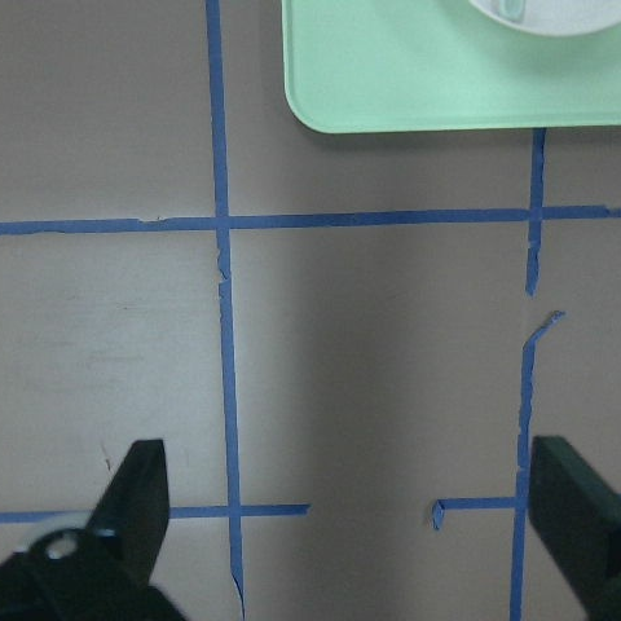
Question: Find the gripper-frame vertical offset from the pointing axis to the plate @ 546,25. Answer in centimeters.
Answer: up by 18.3

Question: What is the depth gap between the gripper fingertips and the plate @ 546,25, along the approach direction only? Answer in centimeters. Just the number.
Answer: 33.1

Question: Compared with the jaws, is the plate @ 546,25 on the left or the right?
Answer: right

